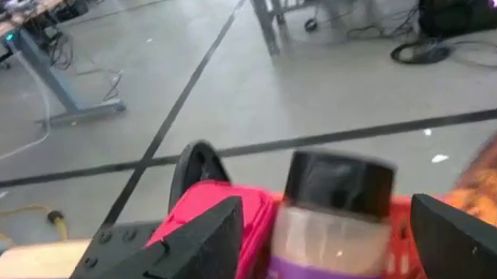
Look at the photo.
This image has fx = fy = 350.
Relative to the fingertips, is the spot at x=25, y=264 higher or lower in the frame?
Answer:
lower
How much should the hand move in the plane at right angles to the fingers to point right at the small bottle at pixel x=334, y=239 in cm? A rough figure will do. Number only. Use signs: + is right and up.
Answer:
(1, -2)
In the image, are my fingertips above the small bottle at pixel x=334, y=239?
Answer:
yes
